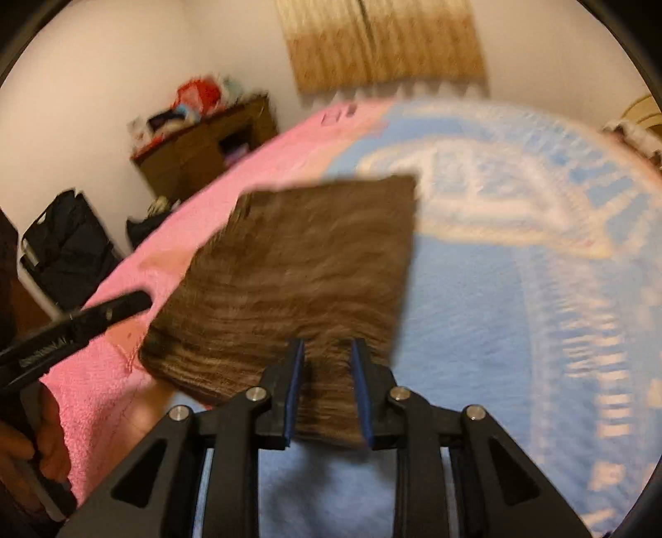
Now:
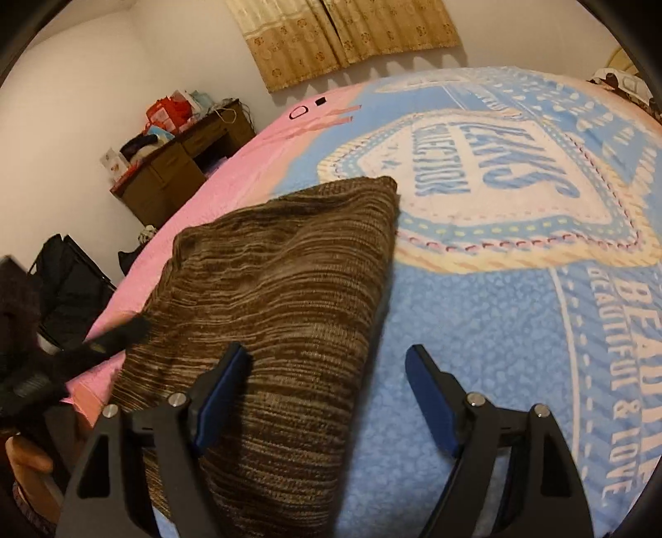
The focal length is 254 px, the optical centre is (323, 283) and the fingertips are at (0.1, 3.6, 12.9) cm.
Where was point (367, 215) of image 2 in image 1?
[396, 205]
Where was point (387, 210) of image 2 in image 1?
[412, 200]
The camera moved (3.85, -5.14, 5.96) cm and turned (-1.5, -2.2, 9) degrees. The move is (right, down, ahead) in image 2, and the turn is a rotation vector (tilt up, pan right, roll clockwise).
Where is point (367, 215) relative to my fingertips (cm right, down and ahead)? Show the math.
Same point in image 1: (396, 205)
Lens distortion: too large to triangulate
Depth ~ 14.7 cm
Right of the camera ~ 2.7 cm
Down from the camera ~ -4.1 cm
Offset = (right, down, depth) - fingertips = (2.7, -4.1, 14.7) - (0.1, 3.6, 12.9) = (2.6, -7.7, 1.8) cm
Between the fingers? no
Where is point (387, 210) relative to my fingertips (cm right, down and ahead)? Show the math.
Same point in image 1: (412, 200)
Lens distortion: too large to triangulate
Depth ~ 15.6 cm
Right of the camera ~ 4.1 cm
Down from the camera ~ -4.7 cm
Offset = (right, down, depth) - fingertips = (4.1, -4.7, 15.6) - (0.1, 3.6, 12.9) = (4.0, -8.3, 2.7) cm
Between the fingers? no
